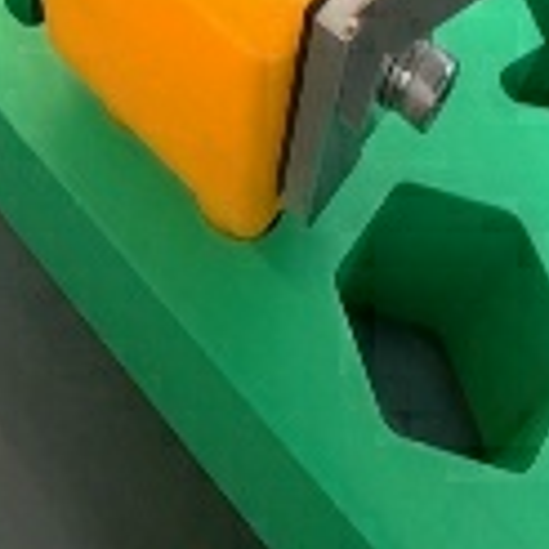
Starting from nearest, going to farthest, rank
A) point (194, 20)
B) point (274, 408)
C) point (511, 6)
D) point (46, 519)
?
point (194, 20)
point (274, 408)
point (46, 519)
point (511, 6)

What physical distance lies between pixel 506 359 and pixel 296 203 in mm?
83

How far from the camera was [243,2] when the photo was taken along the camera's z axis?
11.0cm

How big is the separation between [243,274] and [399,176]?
0.144 ft

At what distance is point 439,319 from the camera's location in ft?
0.68

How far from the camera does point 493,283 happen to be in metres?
0.19

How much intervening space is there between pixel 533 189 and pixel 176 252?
87 mm

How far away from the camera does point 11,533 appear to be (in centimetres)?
17.3

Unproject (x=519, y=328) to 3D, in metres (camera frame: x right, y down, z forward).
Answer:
(0.058, 0.009, 0.183)

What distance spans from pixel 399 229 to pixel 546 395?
0.04 metres

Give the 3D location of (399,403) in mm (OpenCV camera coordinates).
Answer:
(34, 27, 207)

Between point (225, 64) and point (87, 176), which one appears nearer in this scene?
point (225, 64)

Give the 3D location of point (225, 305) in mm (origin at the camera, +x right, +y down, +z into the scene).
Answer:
(-11, 5, 152)

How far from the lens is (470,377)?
207 millimetres

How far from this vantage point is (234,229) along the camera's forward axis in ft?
0.46

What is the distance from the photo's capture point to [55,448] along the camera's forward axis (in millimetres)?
183

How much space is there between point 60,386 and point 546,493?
4.66 inches

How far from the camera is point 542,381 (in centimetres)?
17.9

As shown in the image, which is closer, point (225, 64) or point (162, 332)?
point (225, 64)

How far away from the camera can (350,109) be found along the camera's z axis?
0.12 m

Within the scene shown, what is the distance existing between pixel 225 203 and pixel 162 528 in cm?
7.8

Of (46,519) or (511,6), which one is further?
(511,6)

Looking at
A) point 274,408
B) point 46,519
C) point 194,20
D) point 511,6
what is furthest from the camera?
point 511,6
